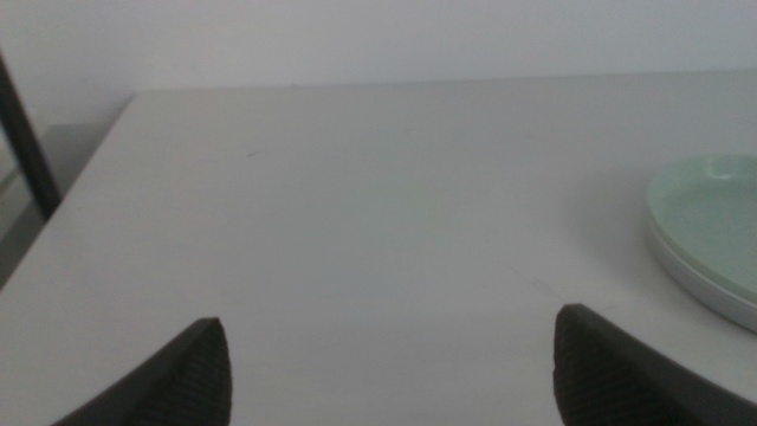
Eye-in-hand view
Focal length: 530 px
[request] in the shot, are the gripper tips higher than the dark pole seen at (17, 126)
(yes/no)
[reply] no
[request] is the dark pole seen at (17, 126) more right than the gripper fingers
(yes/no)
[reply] no
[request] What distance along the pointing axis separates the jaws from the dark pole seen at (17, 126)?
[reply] about 28.3 cm
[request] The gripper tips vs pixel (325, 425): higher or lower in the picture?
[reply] higher
